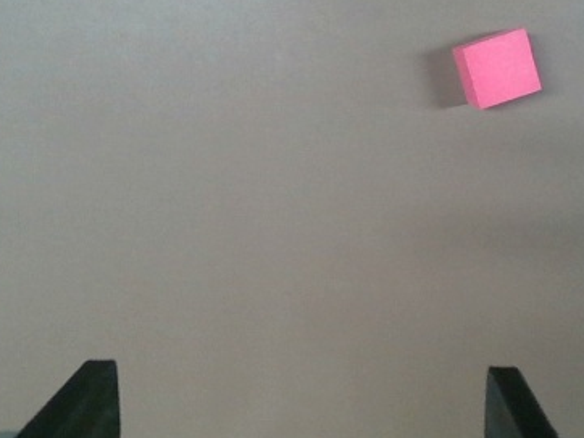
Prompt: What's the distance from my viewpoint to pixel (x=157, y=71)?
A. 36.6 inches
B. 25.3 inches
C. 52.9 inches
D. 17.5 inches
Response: B

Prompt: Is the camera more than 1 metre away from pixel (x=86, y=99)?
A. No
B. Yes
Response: A

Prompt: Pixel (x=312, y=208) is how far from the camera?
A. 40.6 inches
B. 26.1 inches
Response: B

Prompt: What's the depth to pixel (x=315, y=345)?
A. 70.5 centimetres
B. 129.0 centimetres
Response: A

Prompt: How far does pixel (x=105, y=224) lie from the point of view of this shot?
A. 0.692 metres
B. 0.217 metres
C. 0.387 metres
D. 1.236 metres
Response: A

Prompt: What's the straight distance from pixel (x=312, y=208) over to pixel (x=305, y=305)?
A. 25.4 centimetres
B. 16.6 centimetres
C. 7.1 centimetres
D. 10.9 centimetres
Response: D

